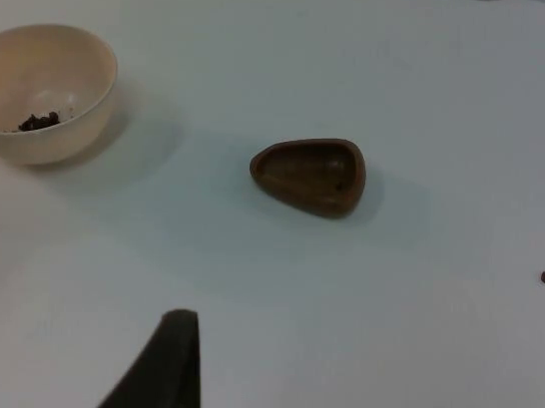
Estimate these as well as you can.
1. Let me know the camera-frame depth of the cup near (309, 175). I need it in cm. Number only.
51.5
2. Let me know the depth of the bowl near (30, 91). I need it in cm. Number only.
57.8
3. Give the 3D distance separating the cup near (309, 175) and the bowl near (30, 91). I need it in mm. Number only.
276
